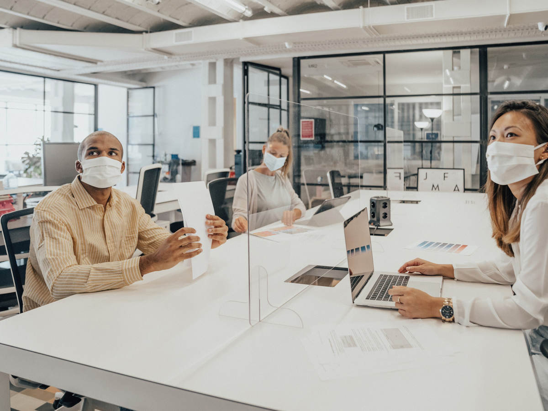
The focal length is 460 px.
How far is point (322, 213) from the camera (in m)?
1.702
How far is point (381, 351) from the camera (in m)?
1.048
